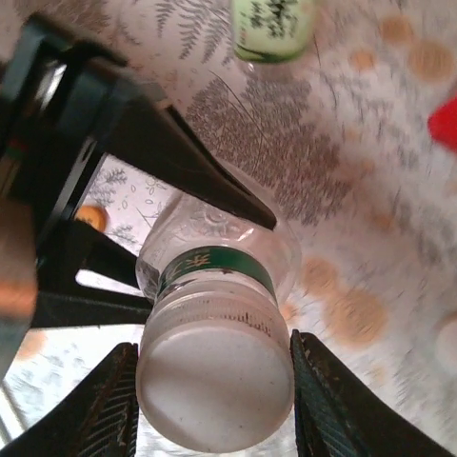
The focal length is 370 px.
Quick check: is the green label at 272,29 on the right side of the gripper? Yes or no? yes
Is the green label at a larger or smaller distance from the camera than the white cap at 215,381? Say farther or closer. farther
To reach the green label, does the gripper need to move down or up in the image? up
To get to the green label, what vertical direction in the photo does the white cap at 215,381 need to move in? up
